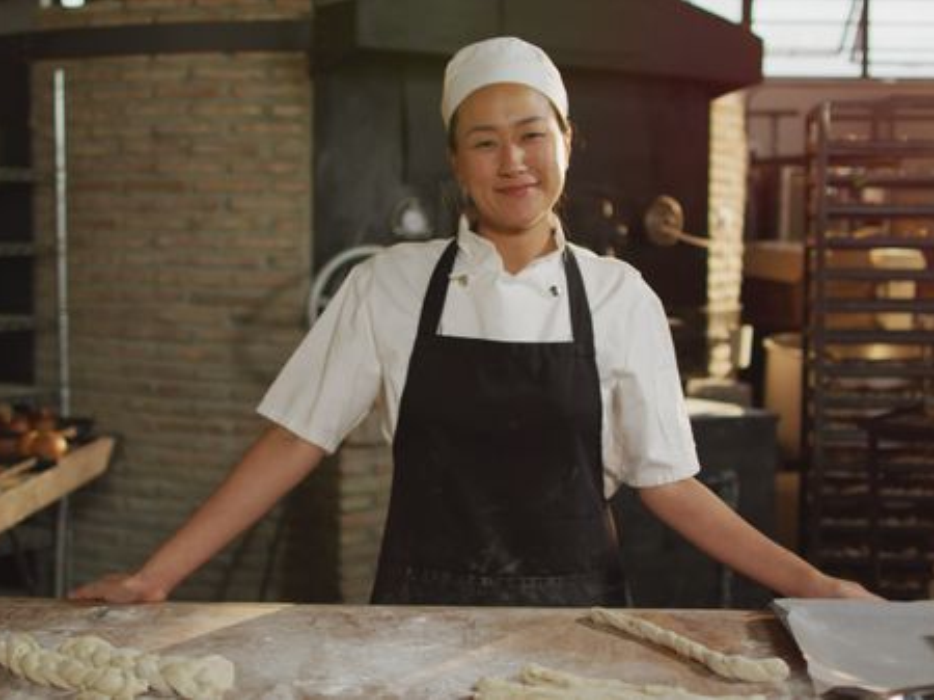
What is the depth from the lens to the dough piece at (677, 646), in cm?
166.9
